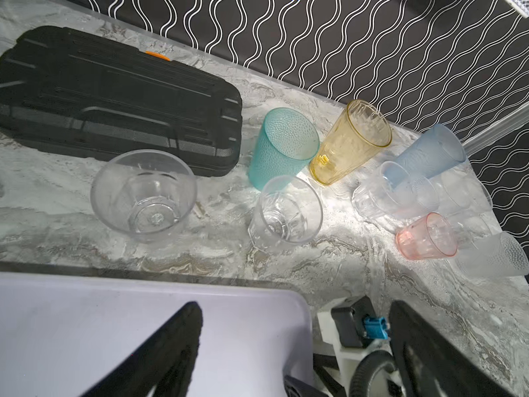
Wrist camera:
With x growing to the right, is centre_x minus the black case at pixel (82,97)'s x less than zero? No
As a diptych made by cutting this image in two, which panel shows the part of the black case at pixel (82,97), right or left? Left
